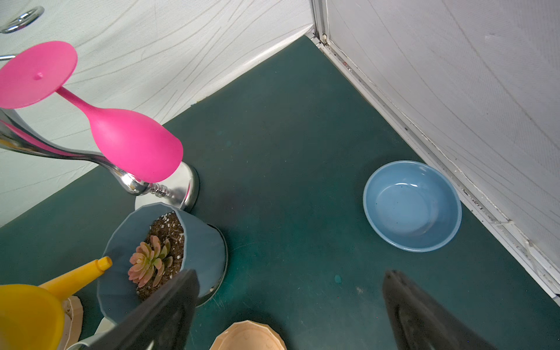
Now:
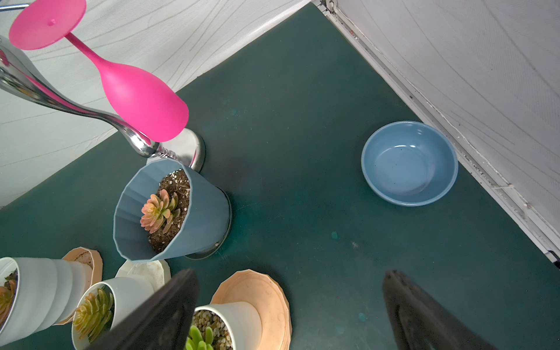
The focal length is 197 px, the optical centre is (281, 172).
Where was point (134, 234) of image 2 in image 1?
[121, 287]
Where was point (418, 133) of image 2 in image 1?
[421, 174]
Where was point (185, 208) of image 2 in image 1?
[177, 256]
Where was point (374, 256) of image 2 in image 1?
[381, 302]
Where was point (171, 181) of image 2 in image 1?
[163, 225]
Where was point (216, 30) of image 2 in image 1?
[211, 61]
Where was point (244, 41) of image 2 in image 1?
[239, 71]
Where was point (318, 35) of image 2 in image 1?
[312, 67]
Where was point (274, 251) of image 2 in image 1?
[274, 296]
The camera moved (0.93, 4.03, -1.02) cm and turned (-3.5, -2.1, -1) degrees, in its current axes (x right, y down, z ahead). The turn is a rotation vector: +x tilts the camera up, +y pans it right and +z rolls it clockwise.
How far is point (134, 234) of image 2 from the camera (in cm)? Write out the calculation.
Same point in image 1: (121, 287)
Lens distortion: small, but non-square pixels can throw off triangulation
Depth by eye ≈ 30.0 cm
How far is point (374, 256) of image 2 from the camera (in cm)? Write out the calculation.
Same point in image 1: (381, 302)
Lens distortion: small, but non-square pixels can throw off triangulation
Depth by eye ≈ 29.0 cm
